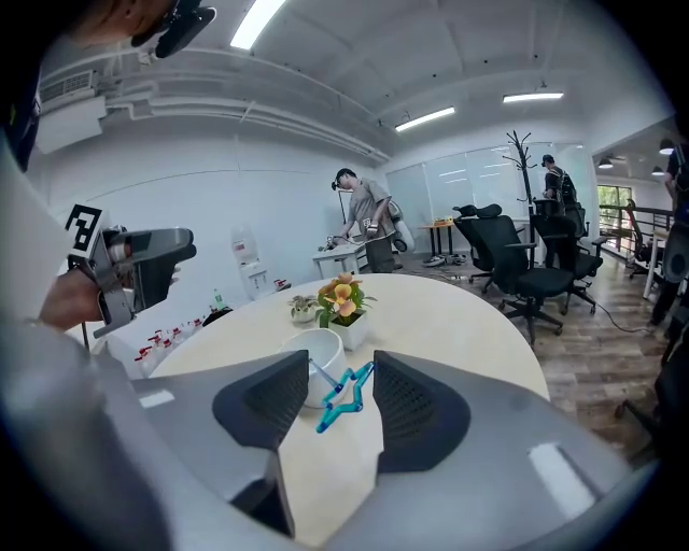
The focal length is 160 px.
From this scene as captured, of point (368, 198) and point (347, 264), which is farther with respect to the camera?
point (347, 264)

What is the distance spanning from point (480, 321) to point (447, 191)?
172.48 inches

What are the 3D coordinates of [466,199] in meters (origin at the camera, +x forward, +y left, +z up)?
(3.185, -2.949, 1.772)

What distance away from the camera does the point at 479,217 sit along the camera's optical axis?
1237 mm

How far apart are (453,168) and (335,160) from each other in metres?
2.844

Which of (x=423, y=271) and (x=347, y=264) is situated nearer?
(x=423, y=271)

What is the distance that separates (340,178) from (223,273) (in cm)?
181.7

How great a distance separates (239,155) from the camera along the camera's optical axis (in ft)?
5.657

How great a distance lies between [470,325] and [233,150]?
9.416ft

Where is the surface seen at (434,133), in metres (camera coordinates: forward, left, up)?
(3.017, -2.254, 3.482)

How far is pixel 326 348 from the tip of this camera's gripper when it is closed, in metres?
0.175

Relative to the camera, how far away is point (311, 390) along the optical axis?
0.186m

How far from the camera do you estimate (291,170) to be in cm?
235.4

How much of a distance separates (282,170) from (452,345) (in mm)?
2894

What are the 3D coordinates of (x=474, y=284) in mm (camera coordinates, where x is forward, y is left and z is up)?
(1872, -1769, -158)

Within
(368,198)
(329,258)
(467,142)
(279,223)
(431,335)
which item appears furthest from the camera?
(467,142)

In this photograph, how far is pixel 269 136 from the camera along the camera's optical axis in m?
1.994

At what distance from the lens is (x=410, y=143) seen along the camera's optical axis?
3.456m

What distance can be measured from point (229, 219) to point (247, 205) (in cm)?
30.6

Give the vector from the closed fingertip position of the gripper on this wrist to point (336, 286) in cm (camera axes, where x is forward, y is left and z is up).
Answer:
(21.4, 0.8, 2.6)

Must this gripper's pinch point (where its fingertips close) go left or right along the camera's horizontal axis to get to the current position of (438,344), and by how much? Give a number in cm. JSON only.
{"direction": "right", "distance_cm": 19.1}

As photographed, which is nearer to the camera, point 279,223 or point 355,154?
point 279,223

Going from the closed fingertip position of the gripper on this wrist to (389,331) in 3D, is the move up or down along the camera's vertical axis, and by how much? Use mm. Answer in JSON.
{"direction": "down", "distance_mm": 83}

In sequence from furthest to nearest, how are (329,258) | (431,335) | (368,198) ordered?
(329,258) > (368,198) > (431,335)

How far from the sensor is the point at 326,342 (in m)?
0.261

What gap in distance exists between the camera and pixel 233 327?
0.517m

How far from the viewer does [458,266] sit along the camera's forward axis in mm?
2649
